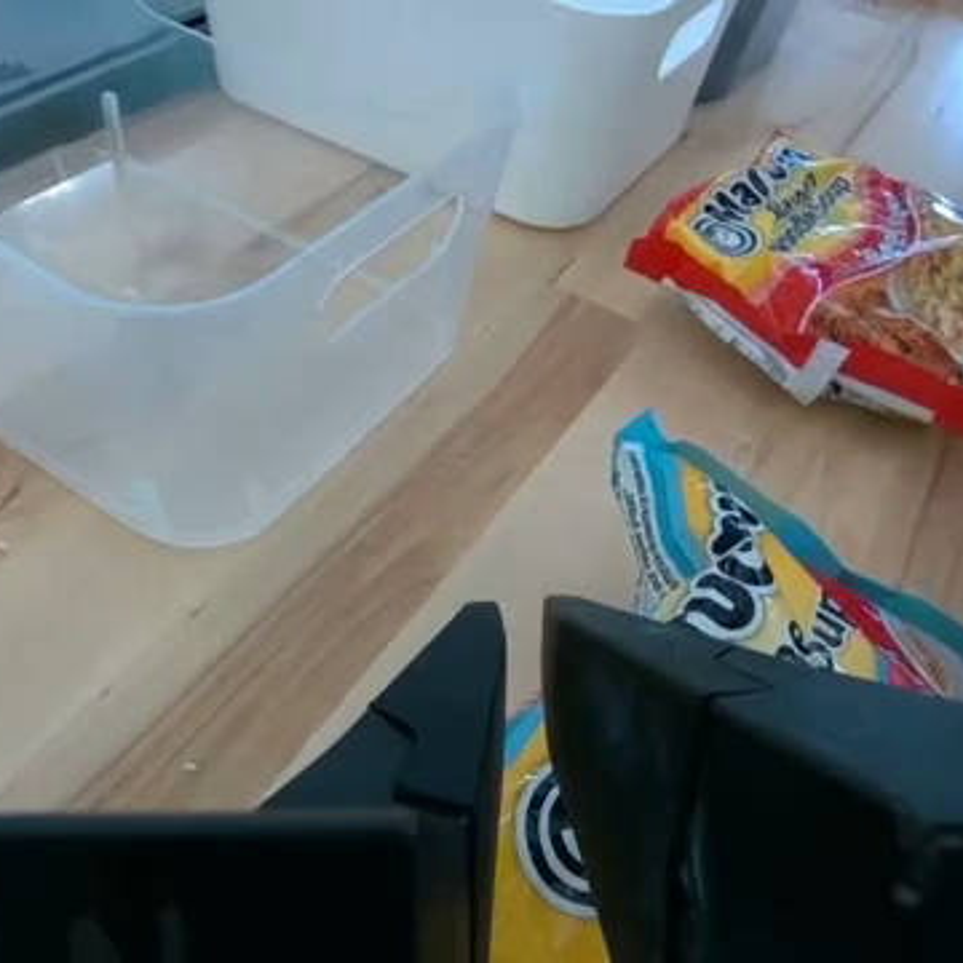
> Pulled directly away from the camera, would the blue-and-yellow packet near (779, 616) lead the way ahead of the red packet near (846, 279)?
no
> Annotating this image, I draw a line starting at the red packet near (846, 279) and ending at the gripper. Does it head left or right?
left
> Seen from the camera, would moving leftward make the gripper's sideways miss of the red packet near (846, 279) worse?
yes
